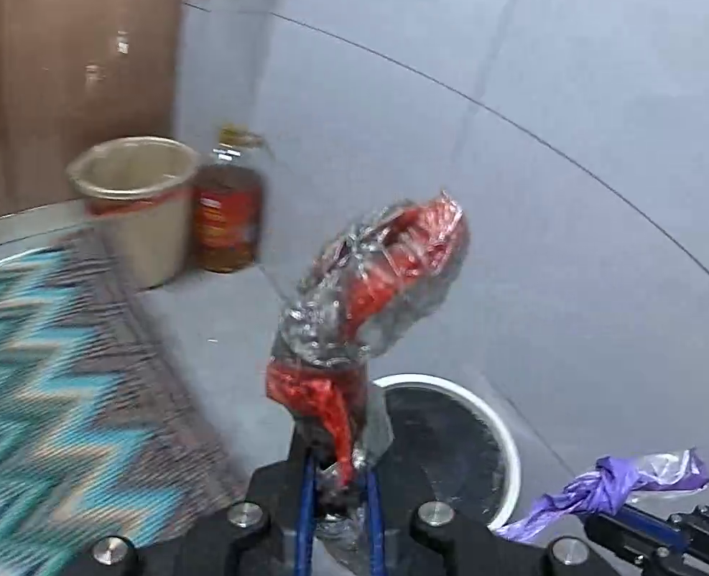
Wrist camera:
The distance of the woven cloth located at (10, 376) from the floor tiles located at (231, 347) is about 668mm.
From the viewpoint of this photo, the point at (165, 111) is 1000mm away.
The woven cloth located at (10, 376) and the floor tiles located at (231, 347) differ in depth, and the closer of them is the woven cloth.
The range from the camera to the point at (217, 538) is 67mm.
The picture puts the point at (497, 194) at a depth of 495mm.
